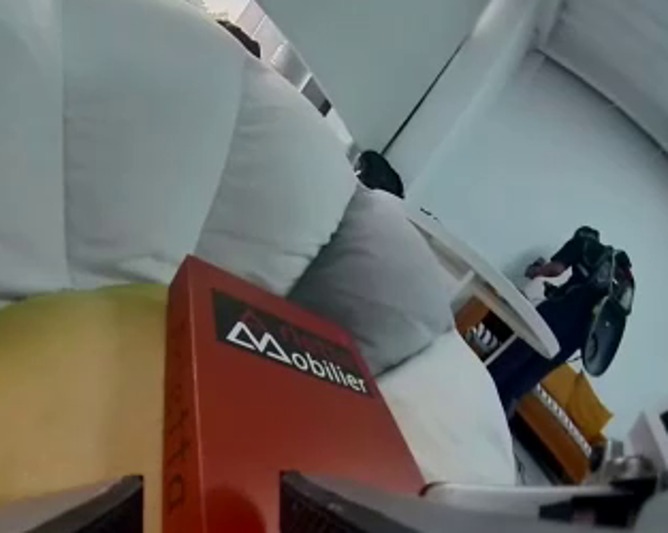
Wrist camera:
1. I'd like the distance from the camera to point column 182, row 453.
101 mm
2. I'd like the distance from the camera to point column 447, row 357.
470 mm
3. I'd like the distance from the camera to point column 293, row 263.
401 mm
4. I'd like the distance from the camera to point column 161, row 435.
119 mm
